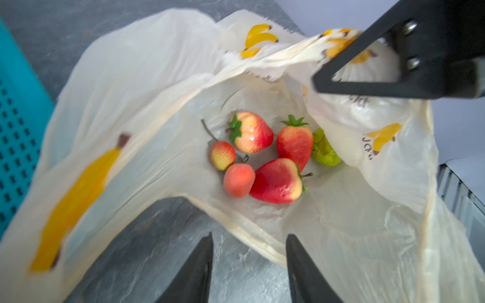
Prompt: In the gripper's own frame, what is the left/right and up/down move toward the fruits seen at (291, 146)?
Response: 7.1 cm right, then 2.2 cm down

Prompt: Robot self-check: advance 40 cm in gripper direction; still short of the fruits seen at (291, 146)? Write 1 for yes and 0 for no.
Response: 0

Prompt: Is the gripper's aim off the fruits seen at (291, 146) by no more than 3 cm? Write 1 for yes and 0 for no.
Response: 0

